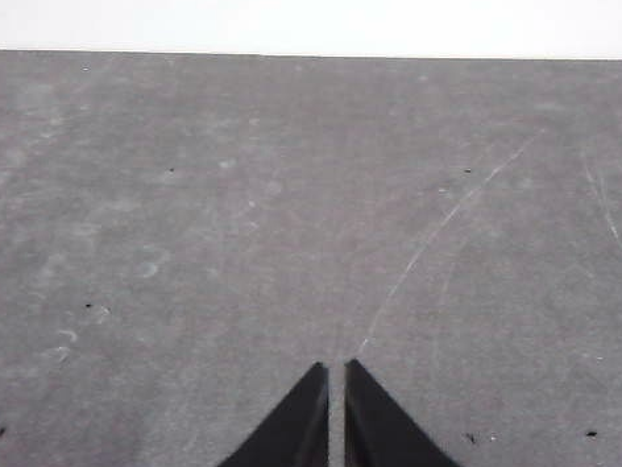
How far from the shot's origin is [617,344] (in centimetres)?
30.3

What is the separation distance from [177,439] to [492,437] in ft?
0.441

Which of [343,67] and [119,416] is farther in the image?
[343,67]

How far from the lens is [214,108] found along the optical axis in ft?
1.864

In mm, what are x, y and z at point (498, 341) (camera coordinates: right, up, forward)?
(97, -56, 305)

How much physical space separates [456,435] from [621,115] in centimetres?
44.9

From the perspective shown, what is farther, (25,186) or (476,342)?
(25,186)

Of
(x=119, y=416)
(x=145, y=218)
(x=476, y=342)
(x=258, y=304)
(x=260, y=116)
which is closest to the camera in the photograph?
(x=119, y=416)

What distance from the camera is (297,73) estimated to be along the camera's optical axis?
2.173 feet

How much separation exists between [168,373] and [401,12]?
53.0cm

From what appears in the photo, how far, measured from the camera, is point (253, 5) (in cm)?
67.3

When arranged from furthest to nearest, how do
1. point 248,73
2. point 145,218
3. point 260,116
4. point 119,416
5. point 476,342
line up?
point 248,73, point 260,116, point 145,218, point 476,342, point 119,416

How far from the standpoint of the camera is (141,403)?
269 mm

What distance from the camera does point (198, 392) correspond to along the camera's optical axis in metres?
0.274

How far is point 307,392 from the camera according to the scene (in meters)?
0.106

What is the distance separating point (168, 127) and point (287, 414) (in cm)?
46.2

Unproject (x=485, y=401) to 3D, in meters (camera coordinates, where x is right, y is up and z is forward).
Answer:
(0.080, -0.077, 0.270)

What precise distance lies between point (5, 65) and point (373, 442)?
2.271 feet

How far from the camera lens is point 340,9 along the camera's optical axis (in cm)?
67.3

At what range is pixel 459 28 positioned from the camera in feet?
2.240

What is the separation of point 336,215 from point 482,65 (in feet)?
1.294

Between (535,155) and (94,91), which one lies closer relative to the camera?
(535,155)

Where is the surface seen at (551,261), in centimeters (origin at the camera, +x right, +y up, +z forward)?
(14.9, -1.8, 36.4)
